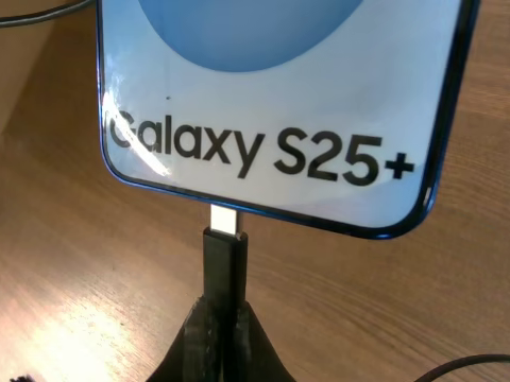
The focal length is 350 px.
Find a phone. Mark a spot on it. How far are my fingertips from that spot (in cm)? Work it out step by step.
Where the fingertips would meet: at (227, 316), depth ≈ 9.5 cm
Phone: at (277, 100), depth ≈ 5.4 cm
Forward = object depth - fingertip depth = 5.4 - 9.5 = -4.1 cm
Right of the fingertips ≈ 0.8 cm
Down from the fingertips ≈ -4.9 cm
Straight-line distance = √(forward² + right² + down²) = √((-4.1)² + 0.8² + (-4.9)²) = 6.4 cm
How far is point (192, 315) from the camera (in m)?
0.080
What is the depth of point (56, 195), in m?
0.617
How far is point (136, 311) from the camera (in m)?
0.490
